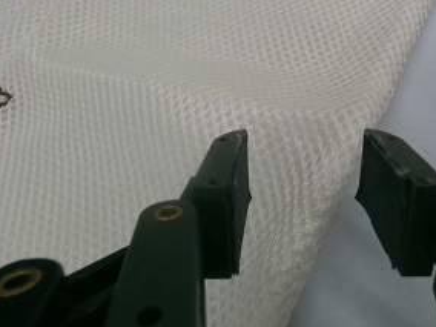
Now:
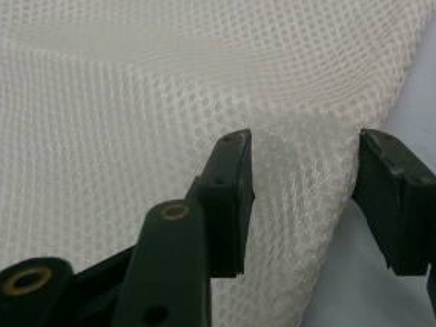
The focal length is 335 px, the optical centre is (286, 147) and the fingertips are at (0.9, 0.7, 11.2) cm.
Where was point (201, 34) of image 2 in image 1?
[214, 56]
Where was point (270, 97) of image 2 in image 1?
[274, 104]
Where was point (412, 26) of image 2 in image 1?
[398, 49]
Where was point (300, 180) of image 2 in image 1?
[299, 181]
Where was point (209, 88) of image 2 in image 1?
[221, 98]
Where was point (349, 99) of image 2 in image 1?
[344, 105]
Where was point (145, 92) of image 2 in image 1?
[165, 103]
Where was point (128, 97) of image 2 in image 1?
[150, 107]
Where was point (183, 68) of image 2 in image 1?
[198, 82]
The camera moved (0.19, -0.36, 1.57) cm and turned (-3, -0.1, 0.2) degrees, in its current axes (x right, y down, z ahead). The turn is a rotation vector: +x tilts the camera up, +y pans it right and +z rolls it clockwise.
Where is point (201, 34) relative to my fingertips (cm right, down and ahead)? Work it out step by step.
Same point in image 1: (214, 56)
Lens distortion: small
With the camera's turn undone = (214, 56) rotated by (3, 0.1, -0.2) degrees = (213, 37)
Disparity in x = 213 - 201 = 12 px
Pixels from centre = 213 - 286 = -73 px
Depth = (focal length * move right - pixels from centre * move ahead) / disparity = (335 * 0.19 - (-73) * 1.57) / 12 = (63.65 - (-114.61)) / 12 = 178.26 / 12 = 14.9 cm
Right of the camera = (x - centre x) * depth / focal length = (201 - 286) * 14.9 / 335 = -3.8 cm
Down from the camera = (y - centre y) * depth / focal length = (34 - 147) * 14.9 / 335 = -5.0 cm
From the fingertips = (right, down, depth) - fingertips = (-3.8, -5.0, 14.9) - (0.9, 0.7, 11.2) = (-4.7, -5.7, 3.7) cm
Between the fingers? no
